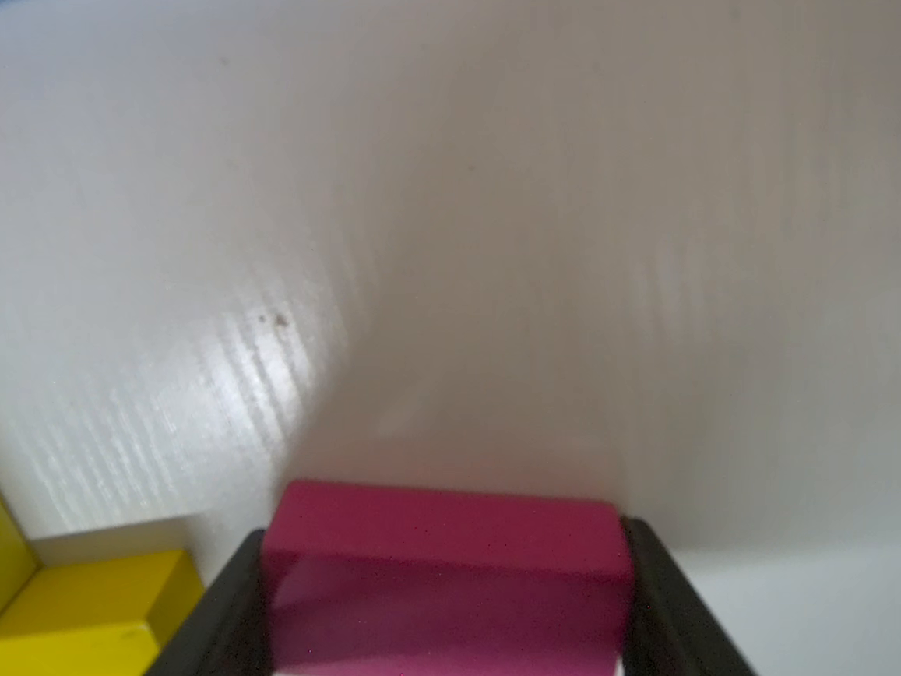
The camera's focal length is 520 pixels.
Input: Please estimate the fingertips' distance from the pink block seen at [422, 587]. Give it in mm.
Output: about 12 millimeters
